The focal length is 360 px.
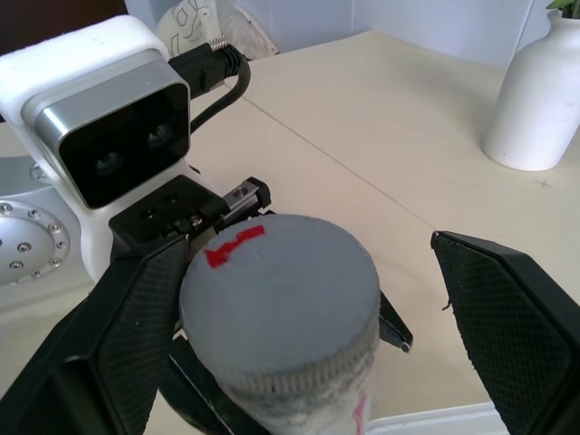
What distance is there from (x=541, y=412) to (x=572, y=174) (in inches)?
15.70

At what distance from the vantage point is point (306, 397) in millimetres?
72

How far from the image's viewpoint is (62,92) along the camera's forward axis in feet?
0.318

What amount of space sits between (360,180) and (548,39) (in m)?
0.213

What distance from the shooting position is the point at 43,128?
95 mm

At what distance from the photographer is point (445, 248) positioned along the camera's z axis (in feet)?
0.310

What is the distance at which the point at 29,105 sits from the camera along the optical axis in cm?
9.4

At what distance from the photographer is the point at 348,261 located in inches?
3.39

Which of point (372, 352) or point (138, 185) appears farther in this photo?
point (138, 185)

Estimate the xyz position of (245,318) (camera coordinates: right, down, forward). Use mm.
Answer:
(-8, 22, 77)

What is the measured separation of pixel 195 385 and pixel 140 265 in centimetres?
4.8

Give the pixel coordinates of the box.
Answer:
(444, 416)

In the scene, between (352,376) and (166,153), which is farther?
(166,153)

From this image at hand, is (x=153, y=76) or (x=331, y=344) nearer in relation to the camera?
(x=331, y=344)

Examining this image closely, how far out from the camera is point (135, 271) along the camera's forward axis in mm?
70

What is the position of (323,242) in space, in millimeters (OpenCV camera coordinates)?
(10, 6, 91)

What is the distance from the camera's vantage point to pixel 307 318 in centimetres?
7.5

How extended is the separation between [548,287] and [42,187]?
0.178m
